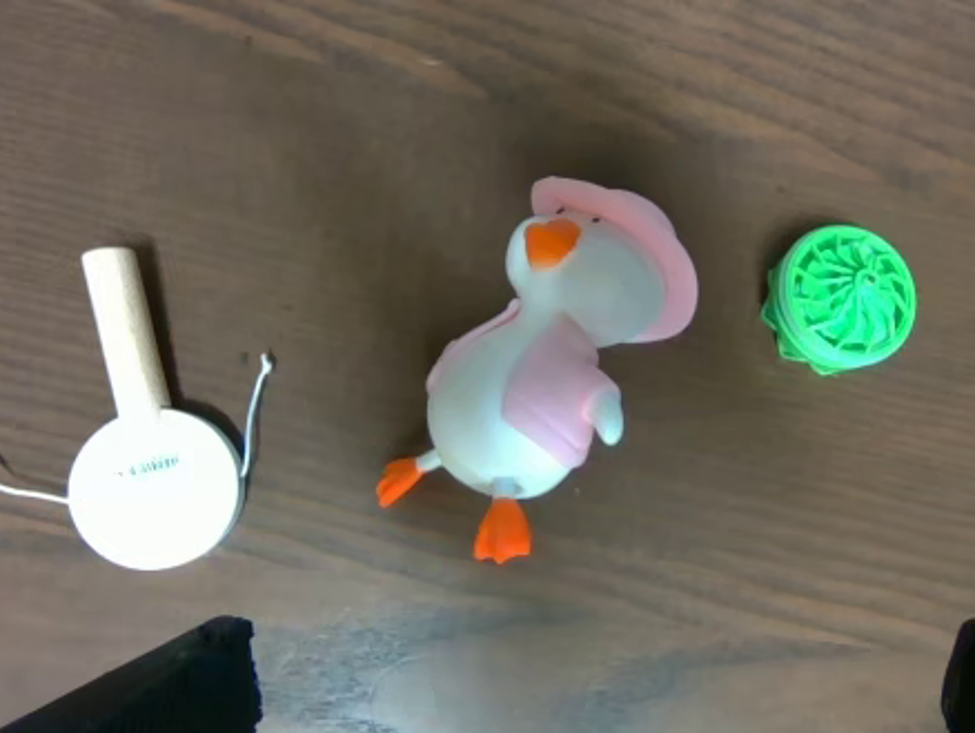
If the photo is trimmed a little at a time from the bottom, which of the duck toy or the pink hat gets cut off first?
=> the duck toy
If this photo were mirrored top-to-bottom, would the pink hat appear on the right or left of the green disc?
=> left
Suppose the picture is rotated 180 degrees. Which side of the gripper would the green disc then be on, right or left?
=> left
